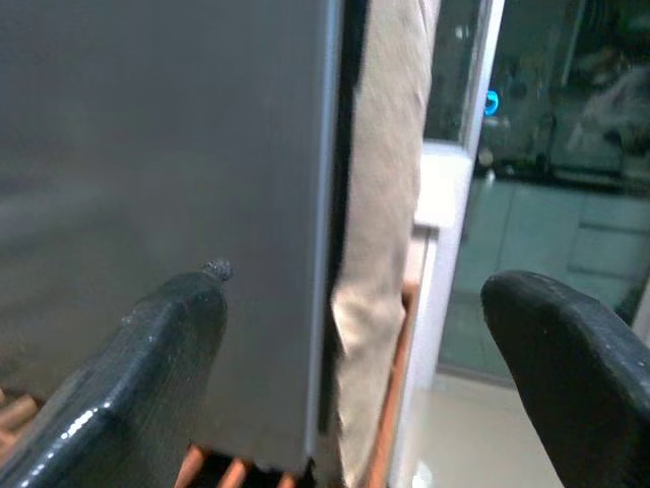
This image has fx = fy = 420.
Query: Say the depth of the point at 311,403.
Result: Close to 11.4 in.
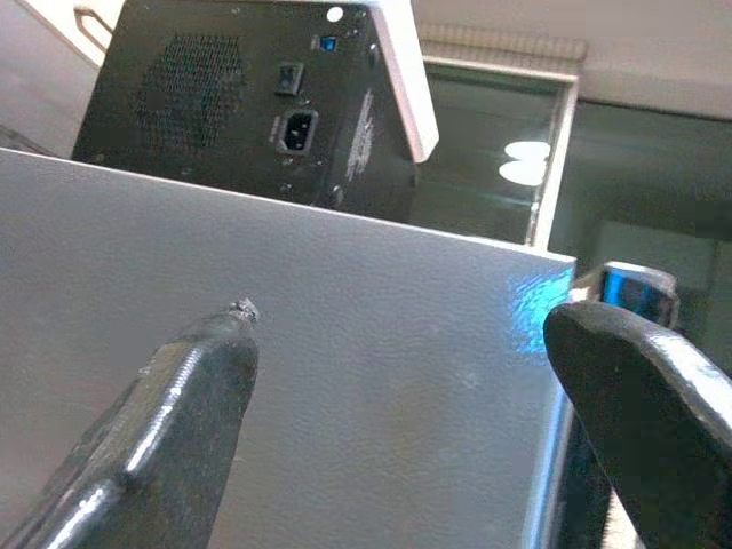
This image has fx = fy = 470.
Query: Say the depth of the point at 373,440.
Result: Close to 8.4 in.
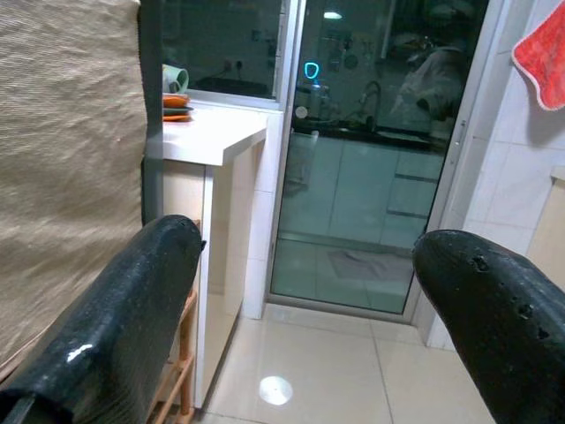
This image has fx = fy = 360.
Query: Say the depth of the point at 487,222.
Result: Close to 41.3 in.
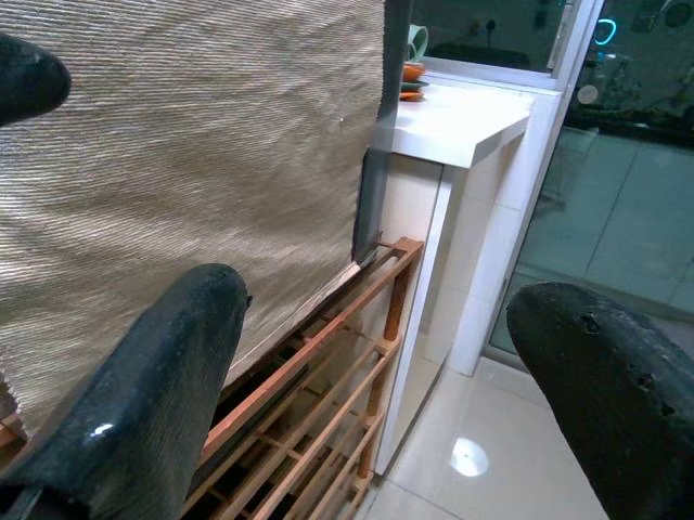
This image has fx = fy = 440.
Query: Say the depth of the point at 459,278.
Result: Close to 35.9 in.
